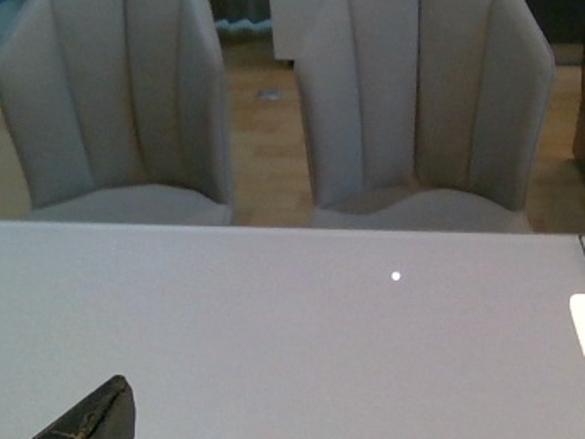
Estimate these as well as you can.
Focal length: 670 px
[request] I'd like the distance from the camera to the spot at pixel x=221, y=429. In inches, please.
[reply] 21.9
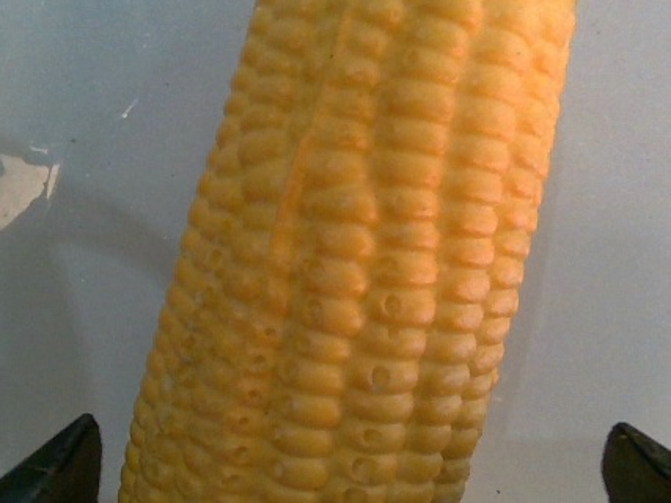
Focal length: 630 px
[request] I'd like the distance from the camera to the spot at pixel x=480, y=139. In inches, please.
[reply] 2.8
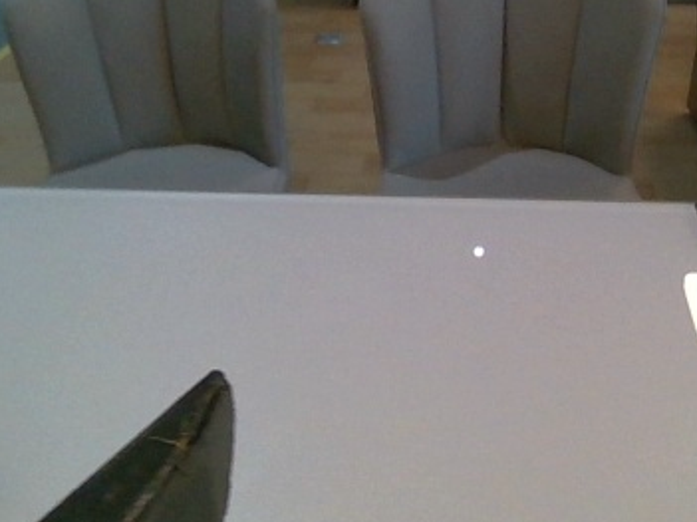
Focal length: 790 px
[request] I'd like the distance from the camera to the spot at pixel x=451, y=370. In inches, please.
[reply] 24.0
